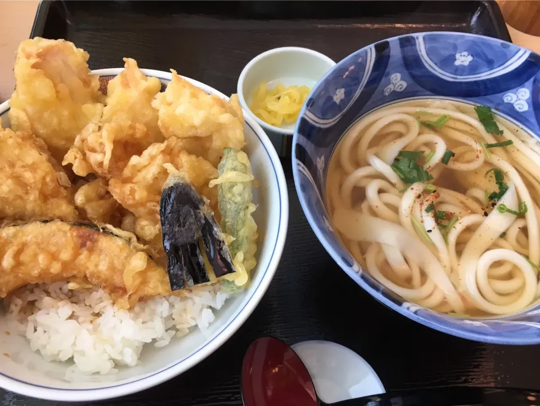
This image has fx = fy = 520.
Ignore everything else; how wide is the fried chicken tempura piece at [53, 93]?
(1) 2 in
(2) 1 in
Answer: 1
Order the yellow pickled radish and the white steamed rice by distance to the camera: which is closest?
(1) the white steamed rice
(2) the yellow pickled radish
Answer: 1
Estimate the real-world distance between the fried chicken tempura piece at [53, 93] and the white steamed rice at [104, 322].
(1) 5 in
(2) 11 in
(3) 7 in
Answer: 1
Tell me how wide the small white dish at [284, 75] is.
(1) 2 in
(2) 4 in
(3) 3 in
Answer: 3
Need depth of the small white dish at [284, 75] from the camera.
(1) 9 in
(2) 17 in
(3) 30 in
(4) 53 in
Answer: 2
